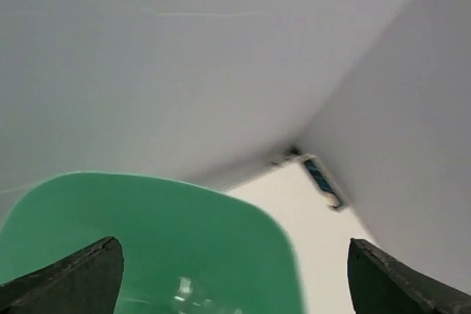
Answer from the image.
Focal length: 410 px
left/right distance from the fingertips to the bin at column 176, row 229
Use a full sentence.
For the fingers to line up with the bin at column 176, row 229, the hand should shift 5.9 centimeters left.
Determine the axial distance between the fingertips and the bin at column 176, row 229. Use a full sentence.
The fingertips would come level with the bin at column 176, row 229 after a forward move of 12.7 centimeters.
